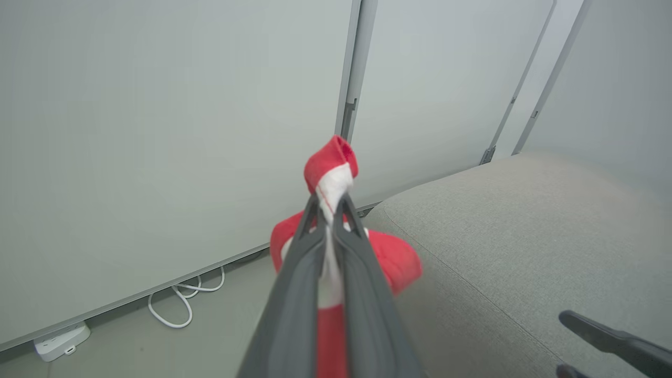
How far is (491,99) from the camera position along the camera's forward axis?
1.187 meters

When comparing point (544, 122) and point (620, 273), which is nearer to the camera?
point (620, 273)

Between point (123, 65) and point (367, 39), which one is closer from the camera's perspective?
point (123, 65)

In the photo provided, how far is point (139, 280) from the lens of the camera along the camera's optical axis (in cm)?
59.0

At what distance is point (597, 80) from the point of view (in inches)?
41.04

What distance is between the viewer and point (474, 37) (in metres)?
0.890

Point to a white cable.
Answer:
[190,311]

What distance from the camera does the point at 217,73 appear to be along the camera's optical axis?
0.490m

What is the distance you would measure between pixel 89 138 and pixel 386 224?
56.7cm

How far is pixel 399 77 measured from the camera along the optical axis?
0.788m

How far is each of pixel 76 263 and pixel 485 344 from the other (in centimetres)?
76.0

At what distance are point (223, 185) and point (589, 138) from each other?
150.6 centimetres

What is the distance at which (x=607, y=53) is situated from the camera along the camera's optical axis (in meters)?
0.992

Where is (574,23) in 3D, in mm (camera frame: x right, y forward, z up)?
(1037, 1061, 692)

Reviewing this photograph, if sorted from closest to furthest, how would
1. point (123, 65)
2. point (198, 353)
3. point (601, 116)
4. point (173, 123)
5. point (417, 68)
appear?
point (123, 65) < point (173, 123) < point (198, 353) < point (417, 68) < point (601, 116)

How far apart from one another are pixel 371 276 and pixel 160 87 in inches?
20.91

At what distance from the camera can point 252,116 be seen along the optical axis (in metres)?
0.574

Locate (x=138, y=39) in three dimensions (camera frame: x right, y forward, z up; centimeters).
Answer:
(-31.6, 39.4, 22.6)
